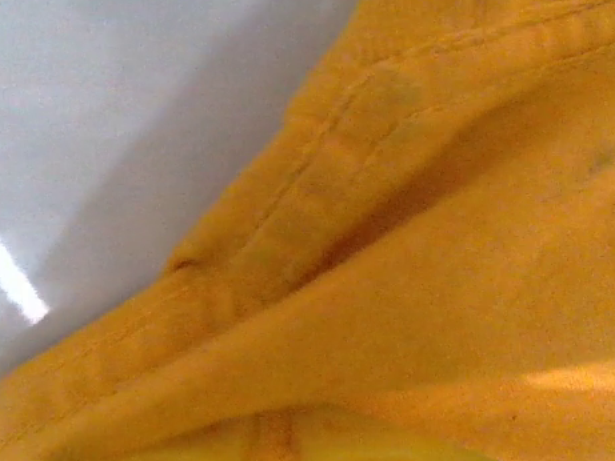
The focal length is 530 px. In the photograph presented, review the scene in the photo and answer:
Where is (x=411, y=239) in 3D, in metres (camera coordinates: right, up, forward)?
(0.016, -0.001, 0.082)

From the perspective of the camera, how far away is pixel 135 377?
0.257 ft

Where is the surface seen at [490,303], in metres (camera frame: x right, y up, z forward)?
(0.029, -0.012, 0.085)

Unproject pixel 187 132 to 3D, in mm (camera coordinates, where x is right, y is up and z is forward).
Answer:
(-16, 13, 70)

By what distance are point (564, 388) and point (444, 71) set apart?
0.062m

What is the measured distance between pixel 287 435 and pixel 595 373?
0.179ft

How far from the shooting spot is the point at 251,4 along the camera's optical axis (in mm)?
65

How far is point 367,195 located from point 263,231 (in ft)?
0.053

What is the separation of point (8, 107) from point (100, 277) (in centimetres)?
2.7

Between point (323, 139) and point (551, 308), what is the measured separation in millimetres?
47

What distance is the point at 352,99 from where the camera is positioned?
0.073 metres

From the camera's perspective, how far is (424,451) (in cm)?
7.1

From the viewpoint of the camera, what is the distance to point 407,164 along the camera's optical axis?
0.078m

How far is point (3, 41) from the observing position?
0.201 ft

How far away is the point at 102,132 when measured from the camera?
68mm

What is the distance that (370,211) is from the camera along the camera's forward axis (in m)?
0.080

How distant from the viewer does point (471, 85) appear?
0.075m

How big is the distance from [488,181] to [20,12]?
69 mm
